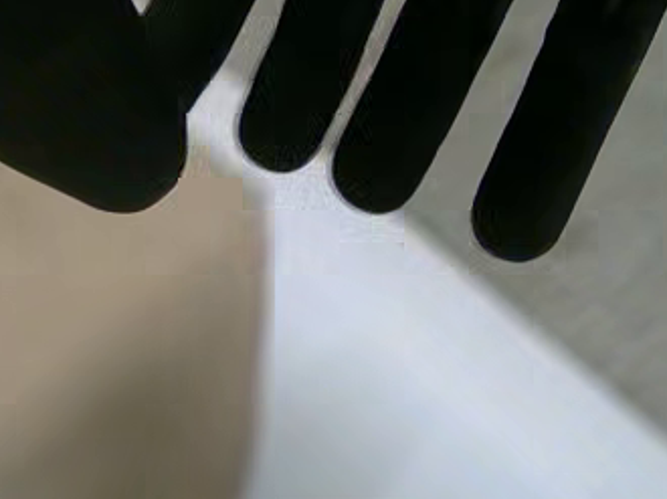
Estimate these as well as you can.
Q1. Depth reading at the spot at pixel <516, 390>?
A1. 50.5 centimetres

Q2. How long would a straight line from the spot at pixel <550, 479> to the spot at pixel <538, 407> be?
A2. 6.9 centimetres

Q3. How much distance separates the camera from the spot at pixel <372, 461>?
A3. 36.9 centimetres

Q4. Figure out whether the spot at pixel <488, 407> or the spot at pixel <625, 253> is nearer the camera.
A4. the spot at pixel <488, 407>

